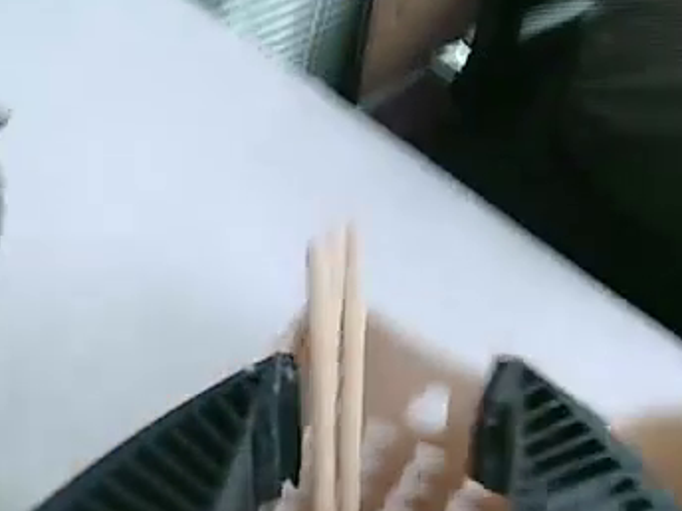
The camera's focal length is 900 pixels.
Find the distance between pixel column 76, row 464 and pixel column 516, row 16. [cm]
48.3
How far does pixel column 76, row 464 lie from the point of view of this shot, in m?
0.367
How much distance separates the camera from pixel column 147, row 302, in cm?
42.8
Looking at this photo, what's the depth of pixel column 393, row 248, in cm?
48.4
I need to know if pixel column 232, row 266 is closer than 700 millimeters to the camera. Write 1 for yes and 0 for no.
1
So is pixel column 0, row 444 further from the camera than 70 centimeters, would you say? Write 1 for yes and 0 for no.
0
